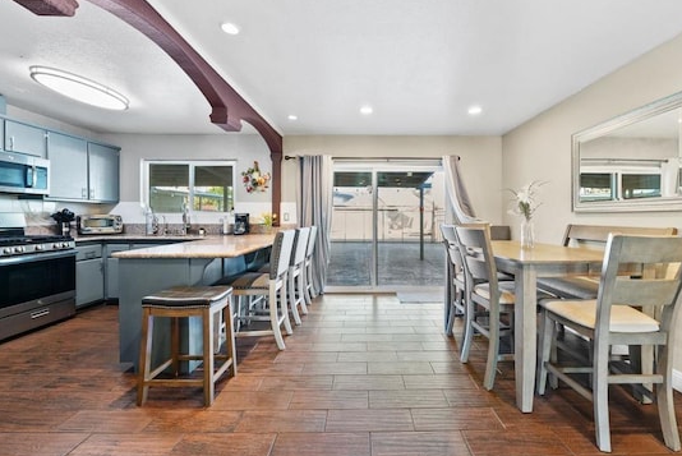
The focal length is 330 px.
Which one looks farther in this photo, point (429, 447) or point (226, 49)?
point (226, 49)

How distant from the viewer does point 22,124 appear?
366 centimetres

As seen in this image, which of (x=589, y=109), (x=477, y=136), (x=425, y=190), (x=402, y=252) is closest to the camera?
(x=589, y=109)

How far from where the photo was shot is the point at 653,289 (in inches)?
55.1

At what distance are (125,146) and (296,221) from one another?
2659mm

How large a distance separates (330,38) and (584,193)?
8.32 ft

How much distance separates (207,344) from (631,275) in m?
2.48

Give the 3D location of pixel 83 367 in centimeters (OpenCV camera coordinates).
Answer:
(-182, 99, 255)

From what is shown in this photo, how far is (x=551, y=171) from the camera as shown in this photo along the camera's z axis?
11.0 ft

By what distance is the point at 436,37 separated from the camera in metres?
2.13

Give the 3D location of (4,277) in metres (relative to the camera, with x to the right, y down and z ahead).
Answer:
(-2.87, 0.43, 3.12)

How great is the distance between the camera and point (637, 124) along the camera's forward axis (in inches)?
89.1

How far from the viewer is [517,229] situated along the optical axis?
13.4 ft

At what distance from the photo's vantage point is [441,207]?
195 inches

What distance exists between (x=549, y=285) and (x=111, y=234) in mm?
5097

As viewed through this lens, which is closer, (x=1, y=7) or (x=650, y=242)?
(x=650, y=242)

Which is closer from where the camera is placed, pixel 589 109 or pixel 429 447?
pixel 429 447

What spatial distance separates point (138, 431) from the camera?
1765mm

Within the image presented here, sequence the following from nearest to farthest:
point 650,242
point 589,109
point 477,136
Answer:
point 650,242, point 589,109, point 477,136

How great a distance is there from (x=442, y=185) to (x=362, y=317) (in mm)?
2263

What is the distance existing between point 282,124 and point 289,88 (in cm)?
118

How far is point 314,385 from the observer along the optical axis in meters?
2.16

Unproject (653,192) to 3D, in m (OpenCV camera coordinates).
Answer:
(2.17, -0.25, 2.14)
